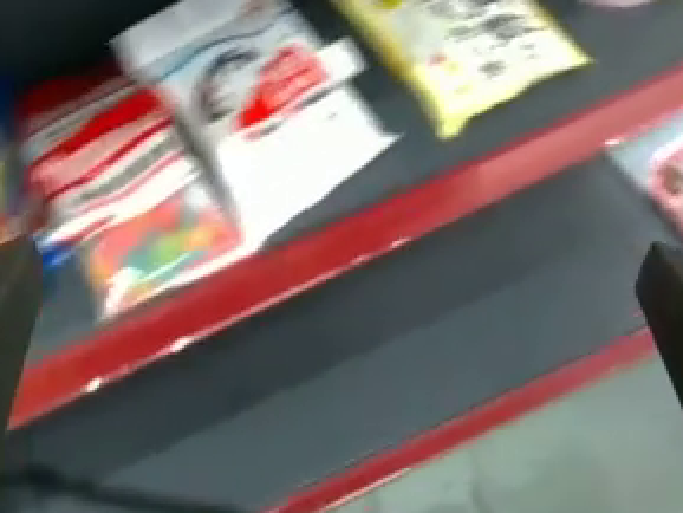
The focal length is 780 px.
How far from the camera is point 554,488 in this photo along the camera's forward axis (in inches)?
38.48

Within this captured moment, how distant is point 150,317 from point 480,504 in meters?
0.566

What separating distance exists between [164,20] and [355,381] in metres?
0.493

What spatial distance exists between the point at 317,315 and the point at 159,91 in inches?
17.25

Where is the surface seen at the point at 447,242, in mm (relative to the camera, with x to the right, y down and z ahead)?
(141, -15, 1052)

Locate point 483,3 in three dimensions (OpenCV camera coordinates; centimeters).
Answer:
(12.0, -21.2, 68.8)

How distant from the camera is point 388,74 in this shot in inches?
26.87

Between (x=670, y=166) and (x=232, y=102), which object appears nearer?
(x=232, y=102)

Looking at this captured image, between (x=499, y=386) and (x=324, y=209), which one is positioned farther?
(x=499, y=386)

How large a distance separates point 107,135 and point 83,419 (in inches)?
18.71

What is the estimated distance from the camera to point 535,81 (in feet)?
2.174

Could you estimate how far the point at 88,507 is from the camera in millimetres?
913

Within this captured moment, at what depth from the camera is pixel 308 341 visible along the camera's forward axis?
995 mm

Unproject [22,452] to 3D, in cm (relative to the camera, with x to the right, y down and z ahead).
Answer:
(-40.1, 24.9, 95.1)

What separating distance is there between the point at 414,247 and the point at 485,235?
3.69 inches

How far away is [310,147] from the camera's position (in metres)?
0.624

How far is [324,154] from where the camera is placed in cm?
62.4

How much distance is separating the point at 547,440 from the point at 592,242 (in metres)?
0.261

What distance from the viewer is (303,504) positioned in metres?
0.920

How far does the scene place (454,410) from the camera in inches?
36.87
